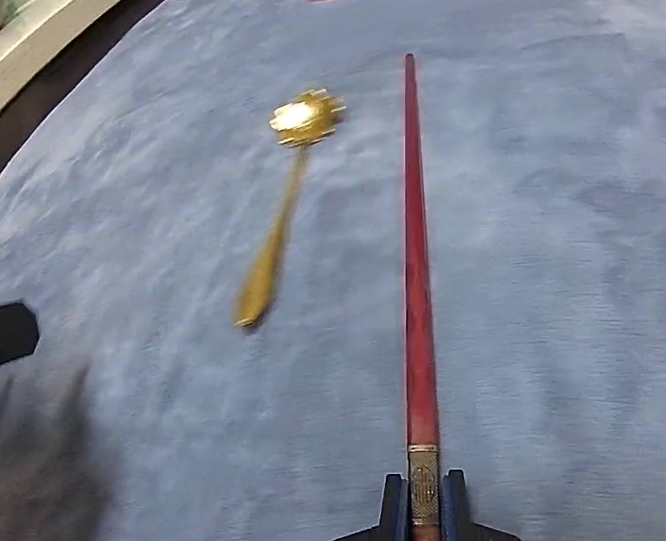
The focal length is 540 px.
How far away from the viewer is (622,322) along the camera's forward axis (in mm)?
130

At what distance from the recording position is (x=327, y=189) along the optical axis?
204mm

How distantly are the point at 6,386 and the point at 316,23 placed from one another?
0.269 metres

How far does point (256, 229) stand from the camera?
0.203 meters

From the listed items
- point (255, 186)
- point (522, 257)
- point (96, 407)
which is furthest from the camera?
point (255, 186)

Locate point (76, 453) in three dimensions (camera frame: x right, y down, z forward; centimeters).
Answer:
(-9.3, 5.9, 16.7)

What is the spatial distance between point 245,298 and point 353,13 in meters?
0.226

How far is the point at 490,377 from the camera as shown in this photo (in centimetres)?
13.4

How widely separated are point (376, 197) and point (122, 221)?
4.99 inches

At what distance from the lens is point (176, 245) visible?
0.215m

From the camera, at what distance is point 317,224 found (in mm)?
193

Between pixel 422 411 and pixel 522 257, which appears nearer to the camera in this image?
pixel 422 411

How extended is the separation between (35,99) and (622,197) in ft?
1.756

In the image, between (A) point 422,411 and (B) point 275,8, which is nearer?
(A) point 422,411

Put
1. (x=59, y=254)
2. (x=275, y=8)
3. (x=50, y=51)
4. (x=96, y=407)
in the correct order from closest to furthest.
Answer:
(x=96, y=407) < (x=59, y=254) < (x=275, y=8) < (x=50, y=51)

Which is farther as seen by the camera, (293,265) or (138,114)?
(138,114)

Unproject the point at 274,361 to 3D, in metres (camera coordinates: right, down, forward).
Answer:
(-0.018, 0.027, 0.160)

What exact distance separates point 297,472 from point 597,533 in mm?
78

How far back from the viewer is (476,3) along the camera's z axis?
0.283 metres

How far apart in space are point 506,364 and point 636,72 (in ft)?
0.519

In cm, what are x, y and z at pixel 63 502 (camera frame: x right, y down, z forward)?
(-9.6, 7.3, 15.6)

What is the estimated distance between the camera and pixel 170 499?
5.62 inches

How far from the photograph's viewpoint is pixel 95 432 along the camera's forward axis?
0.169 metres
